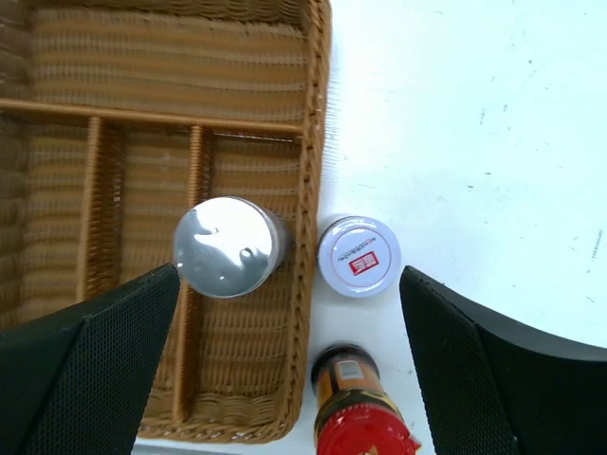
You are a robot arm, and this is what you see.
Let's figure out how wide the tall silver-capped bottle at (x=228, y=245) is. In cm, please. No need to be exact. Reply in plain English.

The estimated width of the tall silver-capped bottle at (x=228, y=245) is 6 cm.

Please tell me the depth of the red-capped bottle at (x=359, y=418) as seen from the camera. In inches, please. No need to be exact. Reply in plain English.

Measured from the camera, the red-capped bottle at (x=359, y=418) is 9 in away.

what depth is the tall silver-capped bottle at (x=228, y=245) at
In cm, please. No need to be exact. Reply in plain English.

The tall silver-capped bottle at (x=228, y=245) has a depth from the camera of 21 cm.

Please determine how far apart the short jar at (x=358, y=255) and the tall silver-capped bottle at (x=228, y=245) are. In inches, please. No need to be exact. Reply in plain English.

Straight-line distance, the short jar at (x=358, y=255) to the tall silver-capped bottle at (x=228, y=245): 4 in.

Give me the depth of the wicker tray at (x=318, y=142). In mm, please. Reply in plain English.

The estimated depth of the wicker tray at (x=318, y=142) from the camera is 300 mm.

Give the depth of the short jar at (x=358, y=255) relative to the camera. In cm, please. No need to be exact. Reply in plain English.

Looking through the camera, the short jar at (x=358, y=255) is about 27 cm away.

